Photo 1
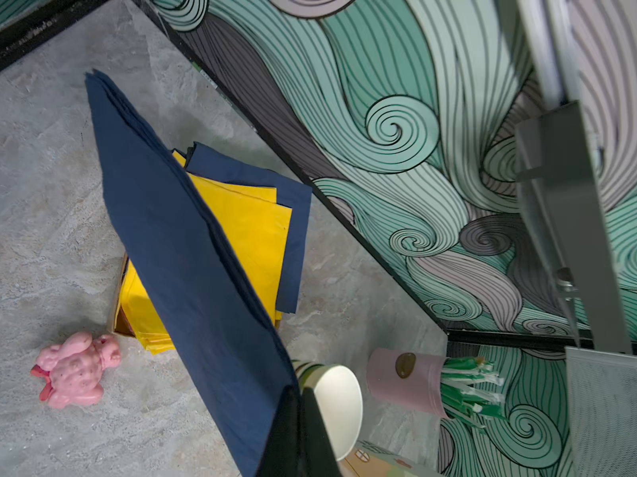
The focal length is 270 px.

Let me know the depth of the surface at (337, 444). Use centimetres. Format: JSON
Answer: {"answer_cm": 29.4}
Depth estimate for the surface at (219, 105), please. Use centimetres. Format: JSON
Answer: {"answer_cm": 44.2}
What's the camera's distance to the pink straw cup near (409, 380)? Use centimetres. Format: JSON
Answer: {"answer_cm": 54.5}
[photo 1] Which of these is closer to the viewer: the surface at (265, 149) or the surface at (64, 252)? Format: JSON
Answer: {"answer": "surface at (64, 252)"}
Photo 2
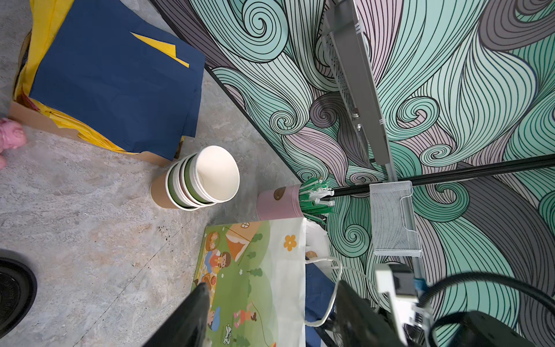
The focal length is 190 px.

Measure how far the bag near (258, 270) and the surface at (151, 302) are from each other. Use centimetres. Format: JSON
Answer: {"answer_cm": 20.5}
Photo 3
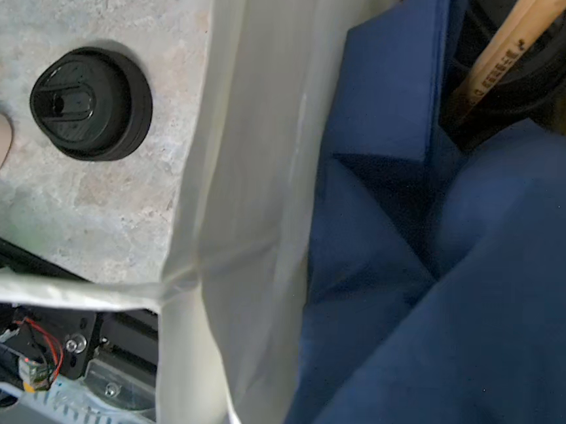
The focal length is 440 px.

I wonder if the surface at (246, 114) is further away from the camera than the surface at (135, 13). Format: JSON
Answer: {"answer": false}
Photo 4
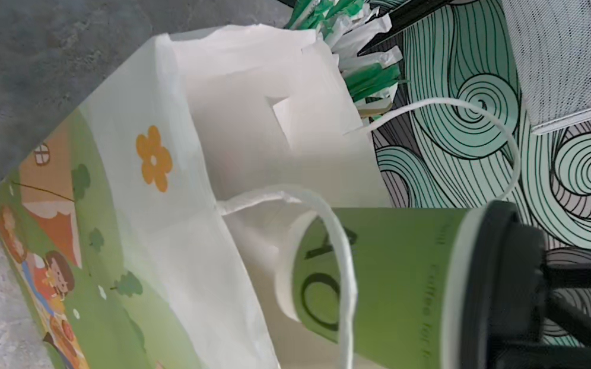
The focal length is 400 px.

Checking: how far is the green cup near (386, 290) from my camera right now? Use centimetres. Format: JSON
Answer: {"answer_cm": 16.3}
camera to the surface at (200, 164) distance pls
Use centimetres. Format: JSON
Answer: {"answer_cm": 15.9}
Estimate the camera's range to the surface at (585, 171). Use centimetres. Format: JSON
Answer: {"answer_cm": 57.9}
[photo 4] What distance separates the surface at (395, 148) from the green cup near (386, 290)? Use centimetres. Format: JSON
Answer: {"answer_cm": 68.0}
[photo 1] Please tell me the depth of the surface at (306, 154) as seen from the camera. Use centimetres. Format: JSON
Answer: {"answer_cm": 55.5}
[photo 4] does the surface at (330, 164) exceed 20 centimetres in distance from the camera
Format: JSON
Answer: {"answer": true}
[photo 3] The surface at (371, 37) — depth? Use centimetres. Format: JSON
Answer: {"answer_cm": 13.7}
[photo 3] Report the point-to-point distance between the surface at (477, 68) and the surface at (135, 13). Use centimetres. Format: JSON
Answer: {"answer_cm": 35.3}
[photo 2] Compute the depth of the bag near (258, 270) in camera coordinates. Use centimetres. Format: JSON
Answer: {"answer_cm": 34.1}
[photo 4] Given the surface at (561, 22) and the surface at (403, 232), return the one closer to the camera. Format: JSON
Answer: {"answer": "surface at (403, 232)"}
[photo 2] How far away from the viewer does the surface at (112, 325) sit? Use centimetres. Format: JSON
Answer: {"answer_cm": 30.5}
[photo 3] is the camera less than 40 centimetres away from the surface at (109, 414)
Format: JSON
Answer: {"answer": false}
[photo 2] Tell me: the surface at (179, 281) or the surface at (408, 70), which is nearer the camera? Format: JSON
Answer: {"answer": "surface at (179, 281)"}
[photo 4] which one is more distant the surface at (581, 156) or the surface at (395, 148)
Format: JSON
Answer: {"answer": "surface at (395, 148)"}
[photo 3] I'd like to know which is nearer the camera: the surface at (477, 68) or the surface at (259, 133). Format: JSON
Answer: {"answer": "surface at (259, 133)"}
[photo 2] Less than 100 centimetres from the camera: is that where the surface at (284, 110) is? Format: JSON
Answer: {"answer": true}
